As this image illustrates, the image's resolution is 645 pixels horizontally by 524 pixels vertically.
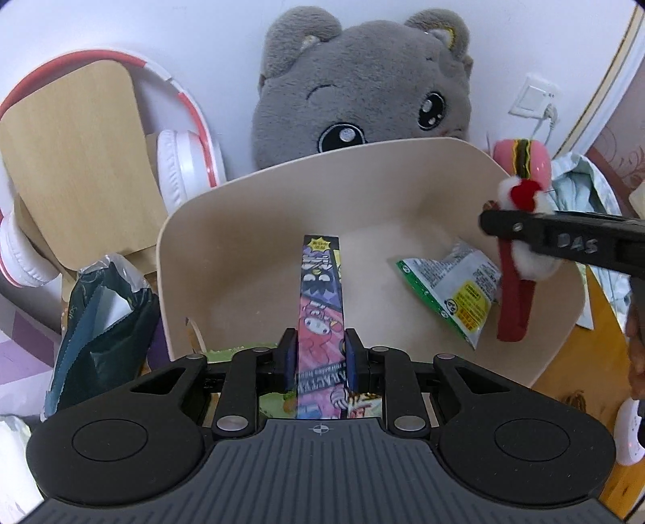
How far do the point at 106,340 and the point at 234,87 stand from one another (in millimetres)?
241

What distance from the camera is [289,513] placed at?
3.8cm

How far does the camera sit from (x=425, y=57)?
22.5cm

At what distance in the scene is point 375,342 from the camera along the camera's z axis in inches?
10.42

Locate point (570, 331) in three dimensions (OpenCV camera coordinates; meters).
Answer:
(0.183, 0.047, 0.166)

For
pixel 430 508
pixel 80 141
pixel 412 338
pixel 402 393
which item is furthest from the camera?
pixel 412 338

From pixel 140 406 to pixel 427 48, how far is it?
329 millimetres

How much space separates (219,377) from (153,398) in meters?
0.027

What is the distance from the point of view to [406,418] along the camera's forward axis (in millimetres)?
63

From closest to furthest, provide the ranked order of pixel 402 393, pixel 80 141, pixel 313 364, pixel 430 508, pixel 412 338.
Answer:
1. pixel 430 508
2. pixel 402 393
3. pixel 313 364
4. pixel 80 141
5. pixel 412 338

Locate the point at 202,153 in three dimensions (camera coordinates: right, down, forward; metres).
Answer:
(-0.094, -0.089, 0.211)

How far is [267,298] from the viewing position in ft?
0.762

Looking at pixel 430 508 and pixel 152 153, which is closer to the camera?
pixel 430 508

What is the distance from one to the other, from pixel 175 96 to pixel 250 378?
0.748ft

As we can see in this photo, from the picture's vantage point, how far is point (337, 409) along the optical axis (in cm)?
10.8

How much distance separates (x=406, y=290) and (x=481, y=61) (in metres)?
0.339

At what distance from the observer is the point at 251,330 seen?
0.219 m

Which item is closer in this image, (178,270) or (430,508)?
(430,508)

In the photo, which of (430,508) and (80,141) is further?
(80,141)

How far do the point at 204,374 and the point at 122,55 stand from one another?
21.9cm

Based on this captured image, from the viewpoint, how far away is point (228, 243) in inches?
9.04

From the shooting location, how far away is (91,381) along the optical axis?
17.0 cm

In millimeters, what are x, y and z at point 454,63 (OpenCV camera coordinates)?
(140, -219, 248)
